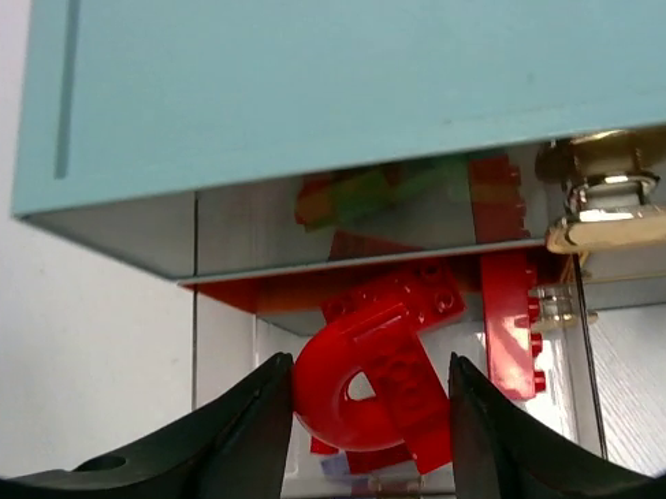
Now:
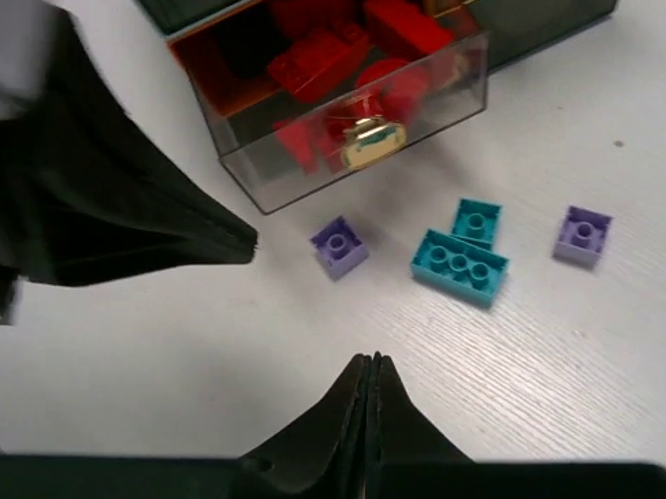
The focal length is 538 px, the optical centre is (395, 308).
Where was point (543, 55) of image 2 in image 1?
out of view
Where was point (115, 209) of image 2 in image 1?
moved
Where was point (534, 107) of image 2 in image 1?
[663, 381]
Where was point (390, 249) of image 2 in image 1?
hidden
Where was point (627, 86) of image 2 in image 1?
out of view
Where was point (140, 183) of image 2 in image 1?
moved
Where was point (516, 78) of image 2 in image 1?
[657, 327]
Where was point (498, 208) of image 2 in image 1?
out of view
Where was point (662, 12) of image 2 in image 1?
out of view
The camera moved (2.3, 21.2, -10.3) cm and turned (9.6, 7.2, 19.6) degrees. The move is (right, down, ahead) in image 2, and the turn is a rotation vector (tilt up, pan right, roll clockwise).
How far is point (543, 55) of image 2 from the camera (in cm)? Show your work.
In image 1: out of view, so can't triangulate
Depth ≈ 45.0 cm
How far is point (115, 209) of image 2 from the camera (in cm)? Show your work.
In image 1: it moved, so can't triangulate
Depth ≈ 16.4 cm
